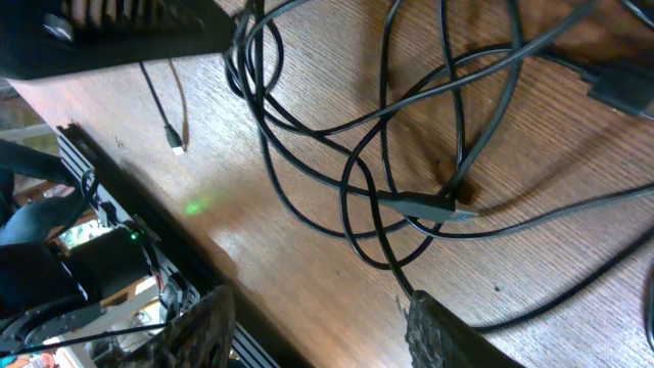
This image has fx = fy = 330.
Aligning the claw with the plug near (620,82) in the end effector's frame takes 10.6 cm to the right and 5.5 cm up.
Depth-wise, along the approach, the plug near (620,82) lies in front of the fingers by 5.1 cm.
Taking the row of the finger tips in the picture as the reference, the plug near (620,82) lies above it.
